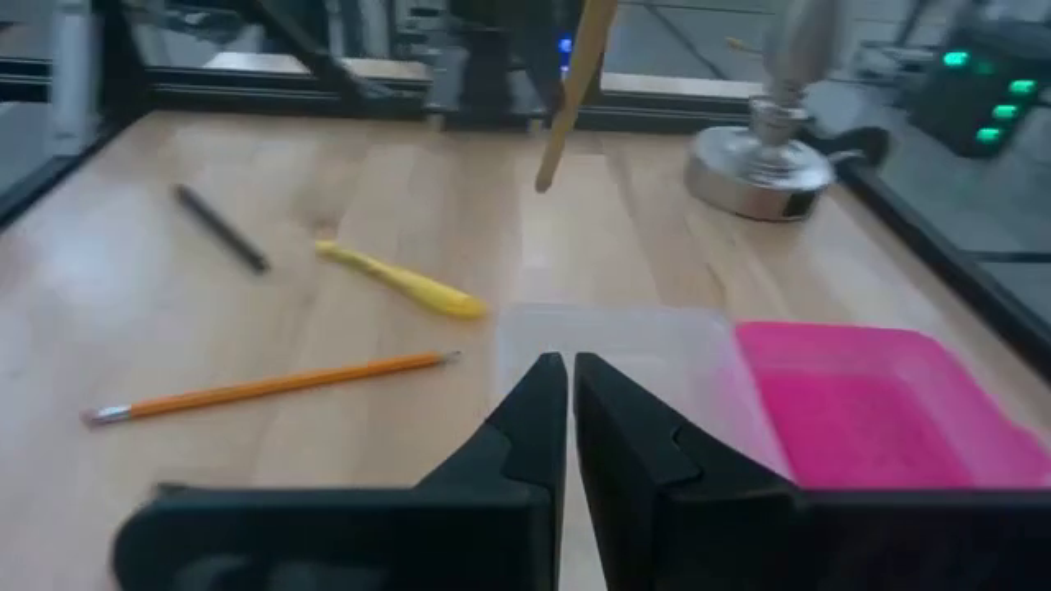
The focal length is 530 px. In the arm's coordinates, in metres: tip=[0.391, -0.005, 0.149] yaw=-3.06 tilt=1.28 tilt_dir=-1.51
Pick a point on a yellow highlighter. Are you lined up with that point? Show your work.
Yellow highlighter: pixel (447, 301)
Spot straight below the gripper: below the picture
Gap right in the picture ≈ -0.053 m
Gap up in the picture ≈ 0.198 m
Picture right, in the arm's axes = (cos(yaw), sin(yaw)) = (cos(-3.06), sin(-3.06)) = (-0.997, -0.082)
Picture up, in the arm's axes = (-sin(yaw), cos(yaw)) = (0.082, -0.997)
Move = gap right × picture right + gap up × picture up = -0.053 × (-0.997, -0.082) + 0.198 × (0.082, -0.997) = (0.069, -0.193) m
New position = tip + move = (0.391, -0.005) + (0.069, -0.193) = (0.460, -0.198) m
Length of the move = √(0.069² + (-0.193)²) = 0.205 m
Lined up (within 0.02 m)? 0.205 ≥ 0.02, so no
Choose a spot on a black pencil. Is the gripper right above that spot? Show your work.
Black pencil: pixel (188, 197)
Spot straight below the gripper: below the picture
Gap right in the picture ≈ -0.271 m
Gap up in the picture ≈ 0.302 m
Picture right, in the arm's axes = (cos(yaw), sin(yaw)) = (cos(-3.06), sin(-3.06)) = (-0.997, -0.082)
Picture up, in the arm's axes = (-sin(yaw), cos(yaw)) = (0.082, -0.997)
Move = gap right × picture right + gap up × picture up = -0.271 × (-0.997, -0.082) + 0.302 × (0.082, -0.997) = (0.295, -0.279) m
New position = tip + move = (0.391, -0.005) + (0.295, -0.279) = (0.686, -0.284) m
Length of the move = √(0.295² + (-0.279)²) = 0.406 m
Lined up (within 0.02 m)? 0.406 ≥ 0.02, so no
